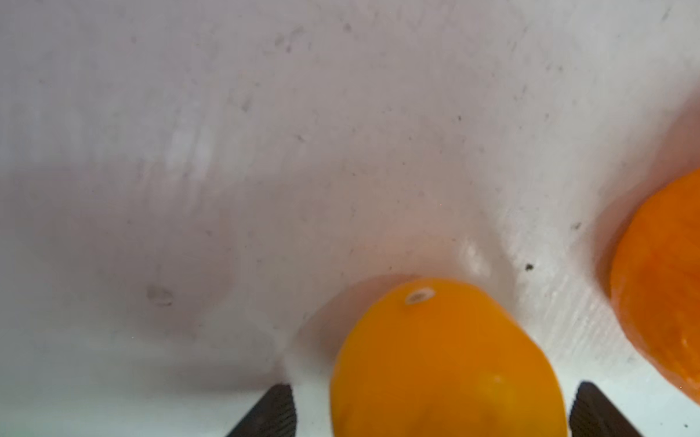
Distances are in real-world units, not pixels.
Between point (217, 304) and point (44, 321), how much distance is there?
0.03 meters

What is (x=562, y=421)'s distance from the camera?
0.245 feet

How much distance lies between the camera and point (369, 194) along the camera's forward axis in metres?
0.09

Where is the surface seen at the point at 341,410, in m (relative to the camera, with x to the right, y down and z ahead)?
(-0.001, 0.036, 0.083)

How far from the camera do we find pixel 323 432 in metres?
0.12

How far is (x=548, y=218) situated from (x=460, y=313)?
35mm

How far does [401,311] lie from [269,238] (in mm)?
33

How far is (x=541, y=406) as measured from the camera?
72 mm

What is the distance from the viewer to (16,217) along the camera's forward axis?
9.0cm

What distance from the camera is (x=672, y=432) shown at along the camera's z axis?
13.0cm

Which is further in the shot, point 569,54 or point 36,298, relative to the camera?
point 36,298

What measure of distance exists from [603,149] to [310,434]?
0.351 feet

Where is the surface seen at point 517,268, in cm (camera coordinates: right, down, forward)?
(4.5, 1.2, 9.8)

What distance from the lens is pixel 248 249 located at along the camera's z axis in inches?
3.72

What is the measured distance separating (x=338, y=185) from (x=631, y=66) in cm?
7.0

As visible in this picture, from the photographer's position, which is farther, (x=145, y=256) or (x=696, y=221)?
(x=145, y=256)

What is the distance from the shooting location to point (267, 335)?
0.10 m

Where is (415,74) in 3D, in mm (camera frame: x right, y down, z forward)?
(14, -28, 77)

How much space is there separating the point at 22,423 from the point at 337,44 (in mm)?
110

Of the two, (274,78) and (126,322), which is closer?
(274,78)

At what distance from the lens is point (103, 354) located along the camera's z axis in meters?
0.10
